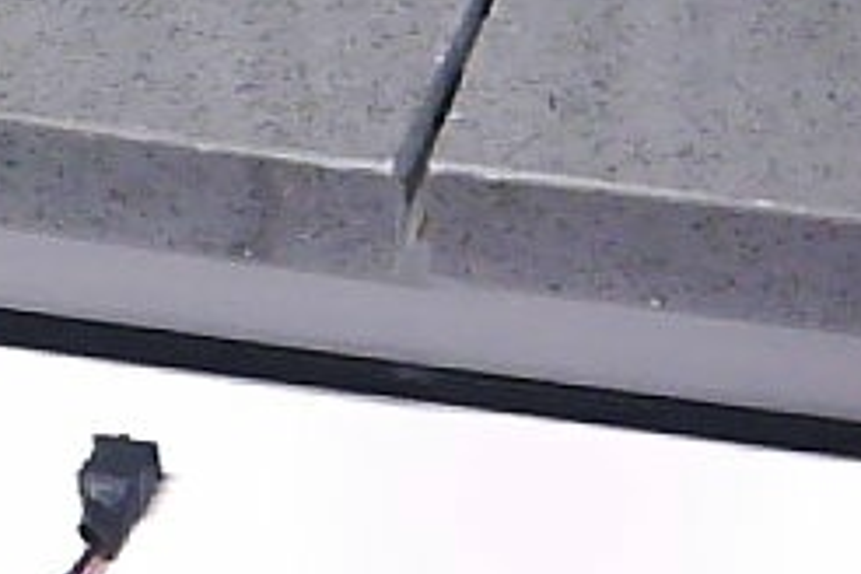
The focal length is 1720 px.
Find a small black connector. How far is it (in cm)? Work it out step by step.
Pixel: (117, 481)
Endpoints: (88, 542), (138, 442)
Apparent size = √((138 - 88)² + (542 - 442)²) = 112 px
Real size ≈ 3.5 cm
Depth = focal length · real size / apparent size = 1720 · 3.5 / 112 = 53.8 cm
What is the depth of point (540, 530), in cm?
51.8
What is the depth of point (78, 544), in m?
0.512
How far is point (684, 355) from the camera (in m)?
0.537
